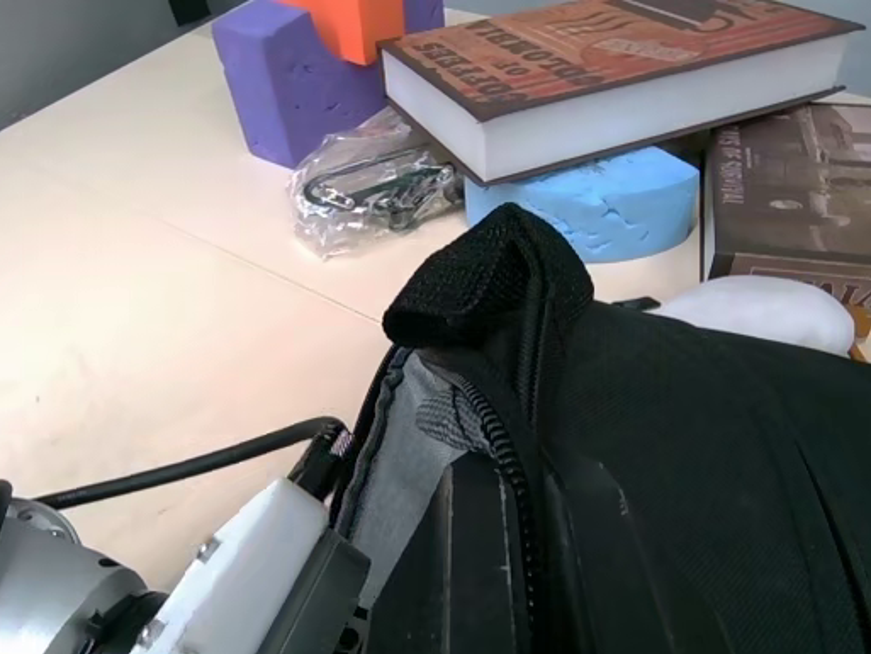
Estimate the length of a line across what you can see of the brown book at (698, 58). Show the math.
Real size ≈ 30.1 cm
Endpoints: (409, 116), (857, 27)
Apparent size = √((857 − 409)² + (116 − 27)²) = 457 px
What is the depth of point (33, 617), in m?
0.166
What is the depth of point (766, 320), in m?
0.325
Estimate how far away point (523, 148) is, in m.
0.390
